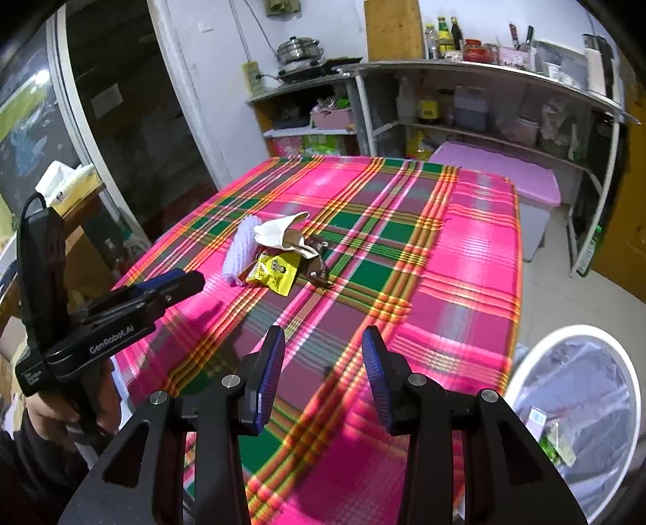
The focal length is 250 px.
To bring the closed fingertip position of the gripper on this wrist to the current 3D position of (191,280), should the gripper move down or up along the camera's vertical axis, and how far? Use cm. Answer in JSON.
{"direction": "up", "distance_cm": 3.0}

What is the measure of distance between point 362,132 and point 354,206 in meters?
0.784

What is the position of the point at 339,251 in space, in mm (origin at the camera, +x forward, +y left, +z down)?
(285, -21, -23)

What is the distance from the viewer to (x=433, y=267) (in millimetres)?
233

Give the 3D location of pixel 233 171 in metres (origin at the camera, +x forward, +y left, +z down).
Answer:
(1.330, 0.520, -0.592)

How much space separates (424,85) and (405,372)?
124.9 cm

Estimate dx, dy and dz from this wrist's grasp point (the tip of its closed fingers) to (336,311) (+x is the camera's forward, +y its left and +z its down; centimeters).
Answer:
(9.7, -1.3, 0.0)

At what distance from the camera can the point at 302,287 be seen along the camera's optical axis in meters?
0.258

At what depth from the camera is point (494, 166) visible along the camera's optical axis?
27.93 inches

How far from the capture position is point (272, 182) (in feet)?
1.589

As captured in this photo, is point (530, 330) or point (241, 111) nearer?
point (530, 330)

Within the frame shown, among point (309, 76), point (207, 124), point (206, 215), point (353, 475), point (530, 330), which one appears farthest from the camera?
point (207, 124)

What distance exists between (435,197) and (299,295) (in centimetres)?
23.8

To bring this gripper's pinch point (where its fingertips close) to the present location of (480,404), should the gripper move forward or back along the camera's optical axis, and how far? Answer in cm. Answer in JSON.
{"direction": "back", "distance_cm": 7.0}

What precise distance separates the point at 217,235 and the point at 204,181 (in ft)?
8.113

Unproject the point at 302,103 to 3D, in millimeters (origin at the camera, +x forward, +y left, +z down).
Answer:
(1142, 104, -928)

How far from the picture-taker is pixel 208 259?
13.53 inches

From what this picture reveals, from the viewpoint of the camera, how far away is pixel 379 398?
0.081 meters

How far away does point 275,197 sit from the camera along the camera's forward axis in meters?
0.432

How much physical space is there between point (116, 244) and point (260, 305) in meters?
1.302

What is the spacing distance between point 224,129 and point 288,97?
404 millimetres

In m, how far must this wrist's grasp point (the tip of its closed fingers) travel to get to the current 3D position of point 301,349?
0.085

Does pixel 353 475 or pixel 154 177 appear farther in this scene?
pixel 154 177

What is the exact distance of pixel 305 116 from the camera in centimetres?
116.5

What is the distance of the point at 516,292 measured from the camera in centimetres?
18.6

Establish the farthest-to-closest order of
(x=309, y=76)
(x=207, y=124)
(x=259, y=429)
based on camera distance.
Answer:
1. (x=207, y=124)
2. (x=309, y=76)
3. (x=259, y=429)

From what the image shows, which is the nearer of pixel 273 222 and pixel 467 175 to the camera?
pixel 273 222
